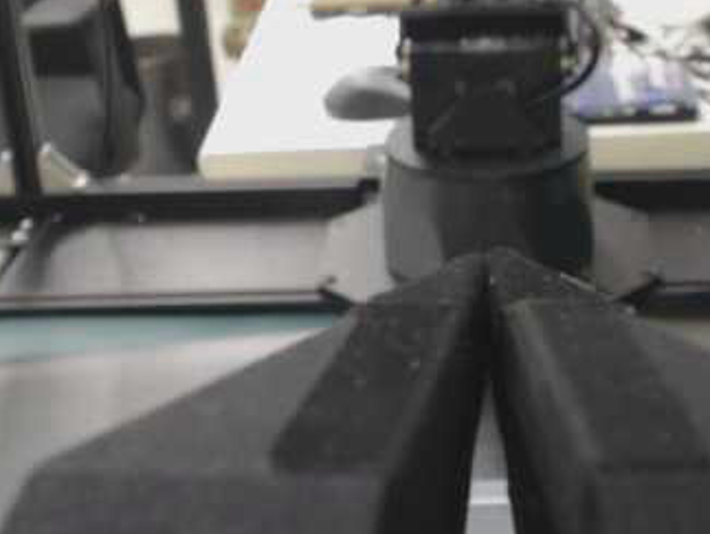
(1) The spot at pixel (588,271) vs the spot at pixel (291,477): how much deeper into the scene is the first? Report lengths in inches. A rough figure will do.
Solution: Around 26 inches deeper.
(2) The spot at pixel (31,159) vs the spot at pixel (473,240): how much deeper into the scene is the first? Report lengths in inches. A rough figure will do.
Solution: Around 9 inches deeper.
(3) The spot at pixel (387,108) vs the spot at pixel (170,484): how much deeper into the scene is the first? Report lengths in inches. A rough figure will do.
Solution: Around 42 inches deeper.
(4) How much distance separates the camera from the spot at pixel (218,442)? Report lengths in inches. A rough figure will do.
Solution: 4 inches from the camera.
